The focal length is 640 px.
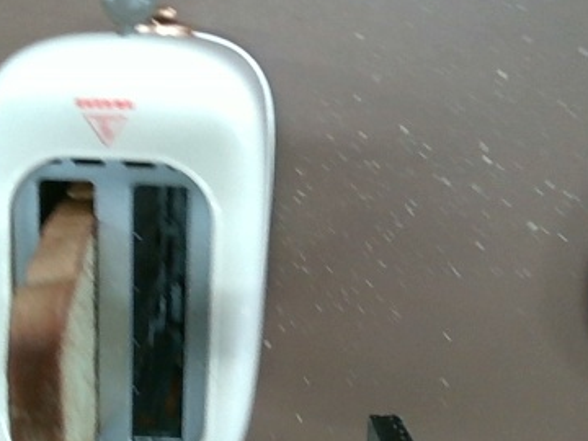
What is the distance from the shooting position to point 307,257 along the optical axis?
1.453 ft

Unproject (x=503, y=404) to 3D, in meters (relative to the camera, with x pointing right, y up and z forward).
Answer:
(0.150, -0.132, 0.481)

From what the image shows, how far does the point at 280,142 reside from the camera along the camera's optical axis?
42.0 centimetres

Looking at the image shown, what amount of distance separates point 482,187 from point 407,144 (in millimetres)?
58

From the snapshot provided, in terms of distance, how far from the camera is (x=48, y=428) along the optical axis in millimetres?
207

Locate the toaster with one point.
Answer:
(123,267)

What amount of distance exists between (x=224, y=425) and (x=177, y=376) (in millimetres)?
31

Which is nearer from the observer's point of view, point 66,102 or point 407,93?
point 66,102

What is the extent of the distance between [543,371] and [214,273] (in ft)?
0.996

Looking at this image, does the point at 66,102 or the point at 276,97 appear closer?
the point at 66,102

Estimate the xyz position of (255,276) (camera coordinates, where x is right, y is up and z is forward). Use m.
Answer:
(-0.017, -0.025, 0.282)

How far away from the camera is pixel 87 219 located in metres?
0.263

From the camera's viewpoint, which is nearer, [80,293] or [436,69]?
[80,293]

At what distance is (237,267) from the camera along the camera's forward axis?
27.3cm

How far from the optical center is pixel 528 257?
0.450 metres

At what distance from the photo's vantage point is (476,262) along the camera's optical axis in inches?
17.70

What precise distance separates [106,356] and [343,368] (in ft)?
0.731

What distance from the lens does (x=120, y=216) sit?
267 millimetres
